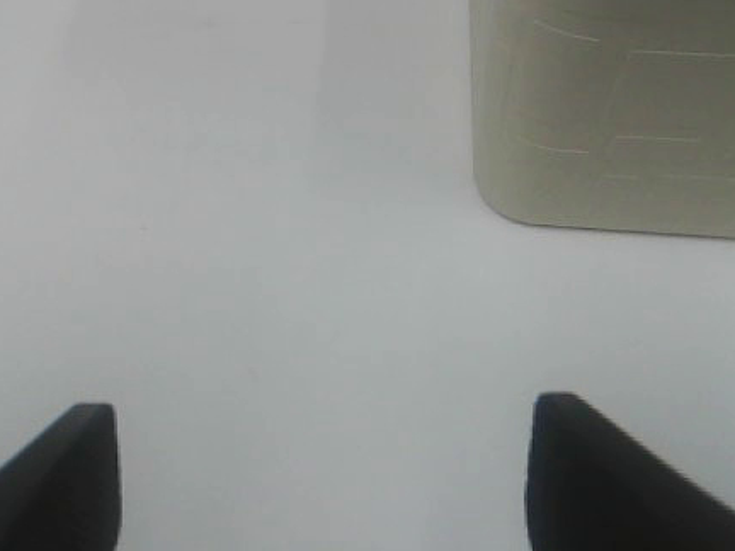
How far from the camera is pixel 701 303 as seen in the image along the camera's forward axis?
417 mm

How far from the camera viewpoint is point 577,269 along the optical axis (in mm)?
425

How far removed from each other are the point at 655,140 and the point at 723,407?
121 millimetres

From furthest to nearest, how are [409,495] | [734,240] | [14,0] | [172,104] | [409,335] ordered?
[14,0] → [172,104] → [734,240] → [409,335] → [409,495]

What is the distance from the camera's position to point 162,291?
1.331 ft

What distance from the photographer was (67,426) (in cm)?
10.6

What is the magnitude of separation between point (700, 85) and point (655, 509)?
0.951 ft

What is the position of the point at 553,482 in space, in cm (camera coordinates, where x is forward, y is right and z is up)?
(11.3, 2.4, -2.6)

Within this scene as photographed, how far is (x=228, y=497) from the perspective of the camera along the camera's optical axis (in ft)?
1.160

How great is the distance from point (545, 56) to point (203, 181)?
19.2 cm

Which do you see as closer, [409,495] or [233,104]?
[409,495]

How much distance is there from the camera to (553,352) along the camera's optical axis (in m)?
0.399

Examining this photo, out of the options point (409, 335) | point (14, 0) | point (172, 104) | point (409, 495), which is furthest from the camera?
point (14, 0)

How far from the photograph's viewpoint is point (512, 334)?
0.403 metres

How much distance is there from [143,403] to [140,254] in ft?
0.267

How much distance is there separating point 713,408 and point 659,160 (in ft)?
0.365

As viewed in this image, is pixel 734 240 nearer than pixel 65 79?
Yes

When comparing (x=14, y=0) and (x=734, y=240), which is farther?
(x=14, y=0)

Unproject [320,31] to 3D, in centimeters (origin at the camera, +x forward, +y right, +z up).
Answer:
(51.3, -2.8, 14.9)

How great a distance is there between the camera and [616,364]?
39.7cm

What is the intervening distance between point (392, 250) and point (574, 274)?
8.9 centimetres

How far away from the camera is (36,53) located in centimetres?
49.2

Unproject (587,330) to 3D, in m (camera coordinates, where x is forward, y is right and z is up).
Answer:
(0.406, 0.102, -0.025)
